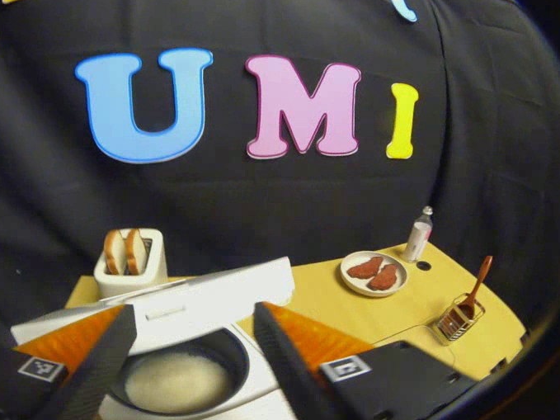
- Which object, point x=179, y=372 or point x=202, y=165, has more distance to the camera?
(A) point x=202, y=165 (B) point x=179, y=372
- (A)
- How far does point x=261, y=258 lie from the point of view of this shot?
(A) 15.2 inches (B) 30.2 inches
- (B)
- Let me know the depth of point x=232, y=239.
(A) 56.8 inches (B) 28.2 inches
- (B)
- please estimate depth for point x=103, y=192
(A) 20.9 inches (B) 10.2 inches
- (A)
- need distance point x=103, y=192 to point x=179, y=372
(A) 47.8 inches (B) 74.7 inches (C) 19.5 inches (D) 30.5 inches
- (C)
